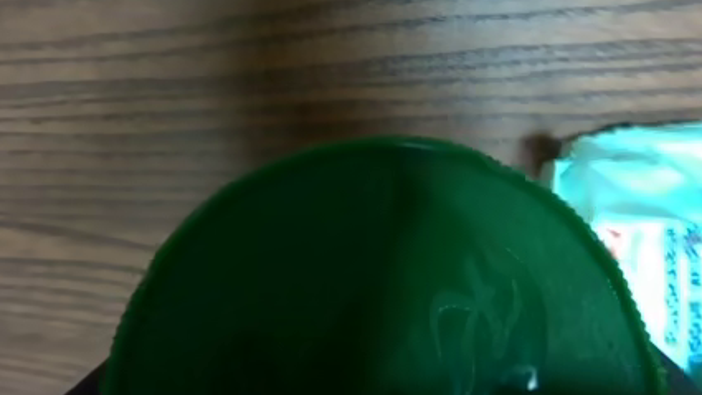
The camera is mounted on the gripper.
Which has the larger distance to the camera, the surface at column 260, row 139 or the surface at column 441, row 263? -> surface at column 260, row 139
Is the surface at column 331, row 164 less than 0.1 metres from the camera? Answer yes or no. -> yes
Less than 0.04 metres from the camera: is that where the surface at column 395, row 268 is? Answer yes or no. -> no
